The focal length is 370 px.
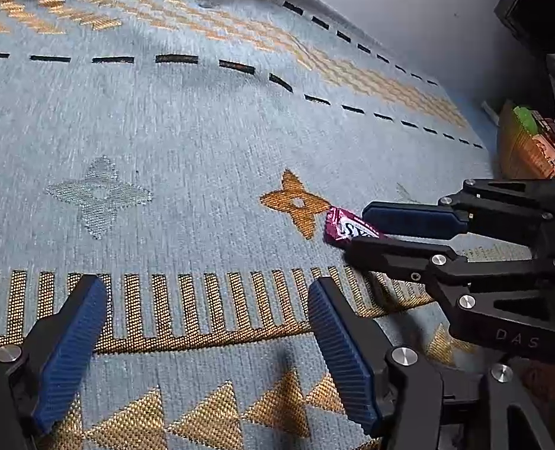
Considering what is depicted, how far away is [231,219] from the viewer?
165 millimetres

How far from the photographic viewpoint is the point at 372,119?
0.987 feet

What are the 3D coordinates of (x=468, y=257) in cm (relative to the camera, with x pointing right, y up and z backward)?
(14.5, -2.7, -24.8)

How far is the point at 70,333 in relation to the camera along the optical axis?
0.262ft

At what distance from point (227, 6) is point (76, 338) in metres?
0.287

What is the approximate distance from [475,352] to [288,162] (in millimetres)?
168

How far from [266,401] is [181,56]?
0.194m

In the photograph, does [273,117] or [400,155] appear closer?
[273,117]

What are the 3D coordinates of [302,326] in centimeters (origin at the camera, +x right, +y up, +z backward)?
(1.2, -4.3, -15.0)

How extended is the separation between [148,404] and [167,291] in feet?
0.143

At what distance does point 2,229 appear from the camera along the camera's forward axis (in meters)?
0.108

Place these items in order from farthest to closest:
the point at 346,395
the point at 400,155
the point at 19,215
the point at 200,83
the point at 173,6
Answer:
the point at 400,155 > the point at 173,6 > the point at 200,83 > the point at 19,215 > the point at 346,395

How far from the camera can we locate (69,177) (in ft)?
0.443

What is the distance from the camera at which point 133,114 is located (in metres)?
0.174

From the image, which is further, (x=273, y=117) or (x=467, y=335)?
(x=273, y=117)

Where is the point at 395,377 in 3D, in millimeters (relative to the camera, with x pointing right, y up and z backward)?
(30, -37, -79)

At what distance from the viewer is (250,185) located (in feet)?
0.599

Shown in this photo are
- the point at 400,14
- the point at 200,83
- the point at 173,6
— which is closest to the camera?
the point at 200,83

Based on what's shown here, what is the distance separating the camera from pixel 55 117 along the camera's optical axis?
148 millimetres

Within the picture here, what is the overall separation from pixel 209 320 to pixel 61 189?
0.081 meters

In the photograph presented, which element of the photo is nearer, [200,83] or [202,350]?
[202,350]

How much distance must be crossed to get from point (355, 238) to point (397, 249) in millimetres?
24

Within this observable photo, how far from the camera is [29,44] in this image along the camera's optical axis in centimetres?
16.7
